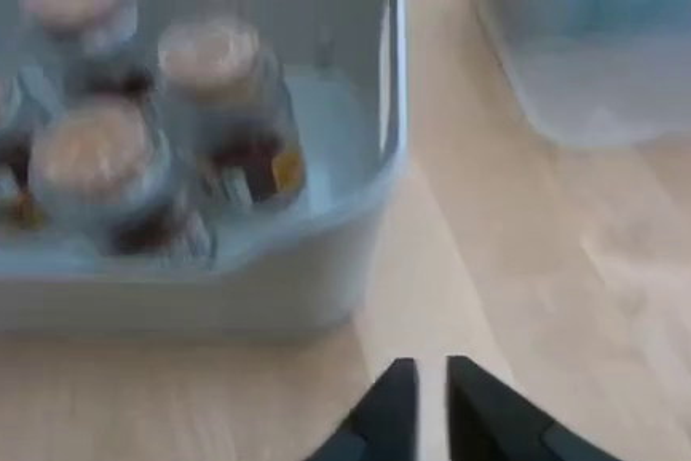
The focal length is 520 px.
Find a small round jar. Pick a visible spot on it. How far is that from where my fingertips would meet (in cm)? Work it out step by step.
Where the fingertips would meet: at (429, 377), depth ≈ 10.9 cm
Small round jar: at (227, 109), depth ≈ 15.0 cm
Forward = object depth - fingertip depth = 15.0 - 10.9 = 4.1 cm
Right of the fingertips ≈ -5.5 cm
Down from the fingertips ≈ -7.1 cm
Distance = sqrt(forward^2 + right^2 + down^2) = sqrt(4.1^2 + (-5.5)^2 + (-7.1)^2) = 9.9 cm
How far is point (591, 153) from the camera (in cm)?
22.0
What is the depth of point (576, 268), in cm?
19.5
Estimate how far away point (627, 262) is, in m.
0.20
